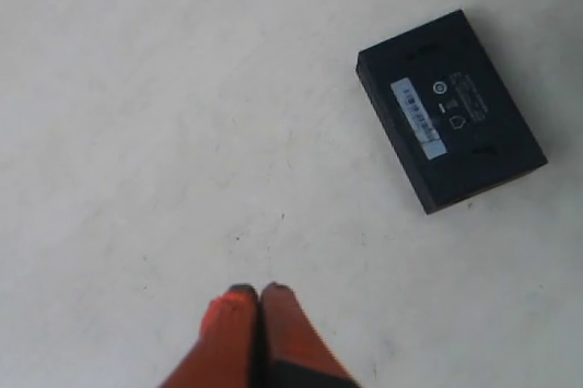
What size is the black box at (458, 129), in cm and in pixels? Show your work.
Actual size ≈ 8.0 cm
Edge pixels: (410, 31), (487, 188)
Size in pixels = √((487 − 410)² + (188 − 31)²) = 175 px
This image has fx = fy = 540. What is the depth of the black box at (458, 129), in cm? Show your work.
Distance = focal length × actual size / size in pixels = 540 × 8.0 / 175 = 24.7 cm
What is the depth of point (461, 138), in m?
0.24
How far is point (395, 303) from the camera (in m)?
0.25
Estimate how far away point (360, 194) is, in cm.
26.0
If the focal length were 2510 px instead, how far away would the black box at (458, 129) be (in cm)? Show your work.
Distance = focal length × actual size / size in pixels = 2510 × 8.0 / 175 = 114.7 cm
